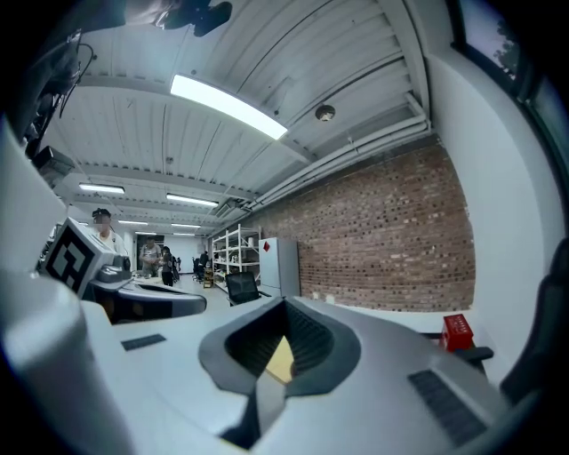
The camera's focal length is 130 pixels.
3D distance between point column 212, row 139 and point column 317, row 207 (metres) = 2.0
farther object (point column 206, row 197 | point column 193, row 169) = point column 206, row 197
distance camera to point column 322, row 118 (metres) = 1.0
